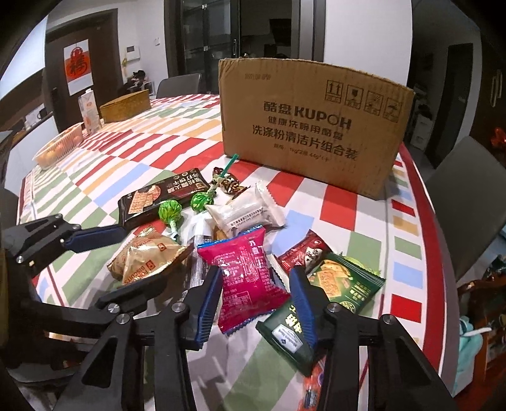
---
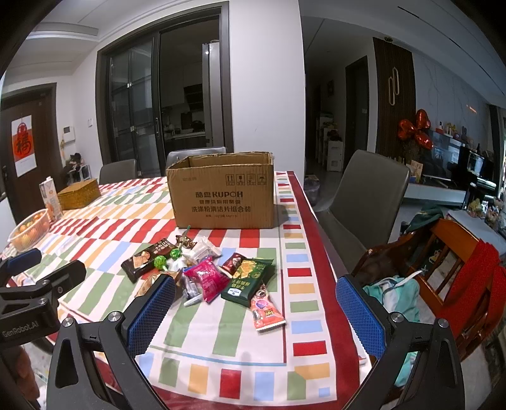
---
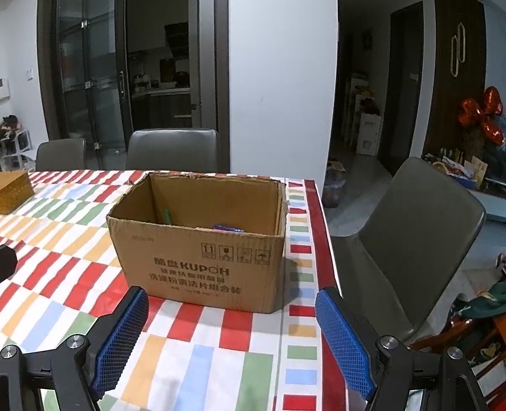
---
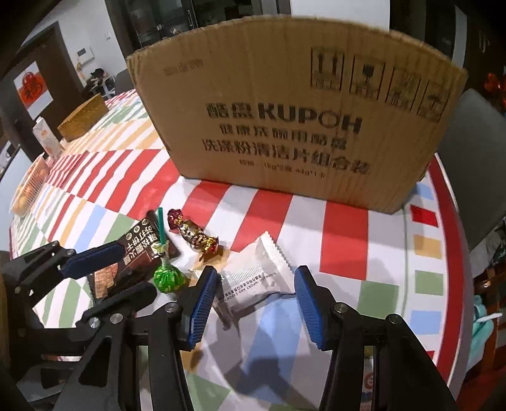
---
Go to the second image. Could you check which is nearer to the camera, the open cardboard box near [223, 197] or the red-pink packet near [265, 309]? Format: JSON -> {"answer": "red-pink packet"}
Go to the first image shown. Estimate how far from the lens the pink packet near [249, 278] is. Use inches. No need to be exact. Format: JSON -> {"answer_in": 5}
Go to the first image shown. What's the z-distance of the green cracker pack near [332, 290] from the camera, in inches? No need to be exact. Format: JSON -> {"answer_in": 5}
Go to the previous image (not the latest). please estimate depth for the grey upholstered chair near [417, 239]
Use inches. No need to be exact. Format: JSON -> {"answer_in": 24}
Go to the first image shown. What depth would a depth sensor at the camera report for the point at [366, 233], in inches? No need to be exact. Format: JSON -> {"answer_in": 7}
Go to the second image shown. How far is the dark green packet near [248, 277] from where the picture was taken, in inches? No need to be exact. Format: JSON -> {"answer_in": 11}
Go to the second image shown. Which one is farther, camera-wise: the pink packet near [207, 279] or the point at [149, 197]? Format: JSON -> {"answer": "point at [149, 197]"}
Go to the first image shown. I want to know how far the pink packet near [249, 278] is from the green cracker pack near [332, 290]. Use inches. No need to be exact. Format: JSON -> {"answer_in": 2}
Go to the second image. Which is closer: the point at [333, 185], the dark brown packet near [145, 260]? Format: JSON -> {"answer": "dark brown packet near [145, 260]"}
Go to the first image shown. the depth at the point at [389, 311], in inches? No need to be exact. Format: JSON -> {"answer_in": 5}
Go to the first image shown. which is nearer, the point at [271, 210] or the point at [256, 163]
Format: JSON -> {"answer": "point at [271, 210]"}
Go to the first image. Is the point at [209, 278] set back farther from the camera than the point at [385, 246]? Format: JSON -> {"answer": false}
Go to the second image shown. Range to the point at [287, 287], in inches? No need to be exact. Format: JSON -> {"answer_in": 12}
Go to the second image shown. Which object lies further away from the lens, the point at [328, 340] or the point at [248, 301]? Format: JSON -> {"answer": "point at [248, 301]"}
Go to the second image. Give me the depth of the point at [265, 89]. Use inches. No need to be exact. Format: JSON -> {"answer_in": 51}
